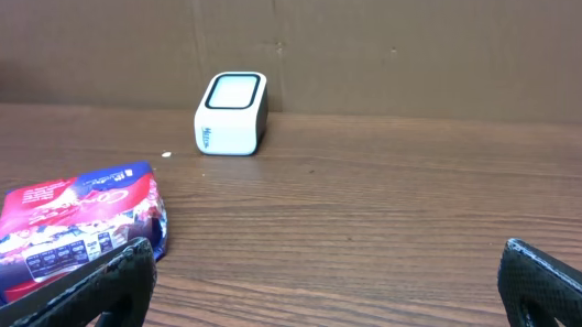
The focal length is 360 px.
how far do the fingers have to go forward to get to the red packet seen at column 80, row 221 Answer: Close to 168mm.
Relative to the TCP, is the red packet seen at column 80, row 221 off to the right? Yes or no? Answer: no
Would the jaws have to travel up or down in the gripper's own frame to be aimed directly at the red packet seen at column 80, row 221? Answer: The gripper should go down.
